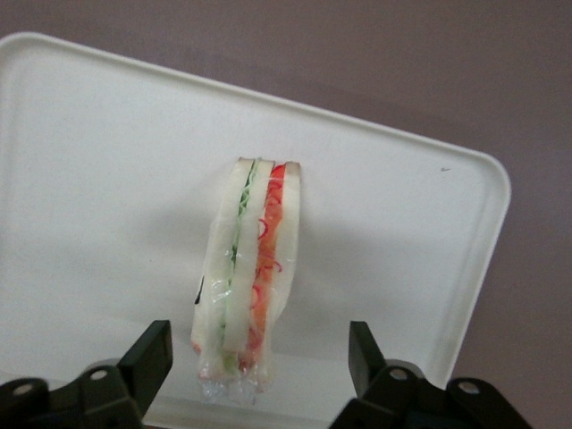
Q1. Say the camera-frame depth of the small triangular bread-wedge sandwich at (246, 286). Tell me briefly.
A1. It's 19.0 cm away.

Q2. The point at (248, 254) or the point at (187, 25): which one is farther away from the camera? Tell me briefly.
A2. That's the point at (187, 25).

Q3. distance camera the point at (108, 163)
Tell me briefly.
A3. The point at (108, 163) sits about 24.6 cm away.

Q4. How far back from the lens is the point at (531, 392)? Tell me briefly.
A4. Roughly 31.0 cm.

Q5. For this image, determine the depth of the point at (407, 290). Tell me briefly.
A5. The point at (407, 290) sits about 28.1 cm away.

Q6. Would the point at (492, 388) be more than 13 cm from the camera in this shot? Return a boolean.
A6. false

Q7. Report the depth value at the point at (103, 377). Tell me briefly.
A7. Estimated at 10.6 cm.

